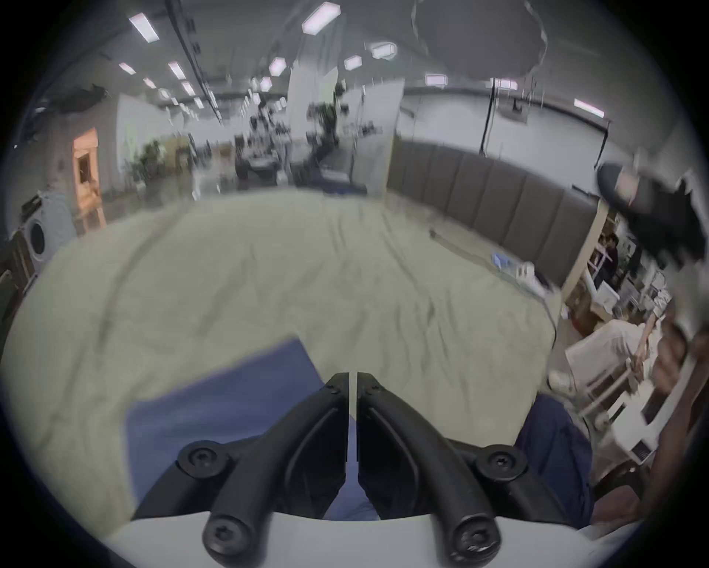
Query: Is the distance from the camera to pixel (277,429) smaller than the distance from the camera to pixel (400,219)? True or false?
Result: true
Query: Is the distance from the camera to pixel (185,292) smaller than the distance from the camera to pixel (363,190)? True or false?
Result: true
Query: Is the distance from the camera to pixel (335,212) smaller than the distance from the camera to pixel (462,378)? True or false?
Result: false
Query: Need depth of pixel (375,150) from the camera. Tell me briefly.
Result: Approximately 2.723 metres.
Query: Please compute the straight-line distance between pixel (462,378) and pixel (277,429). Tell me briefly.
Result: ~0.258 metres
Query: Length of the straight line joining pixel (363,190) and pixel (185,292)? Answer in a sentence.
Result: I get 1.066 metres.
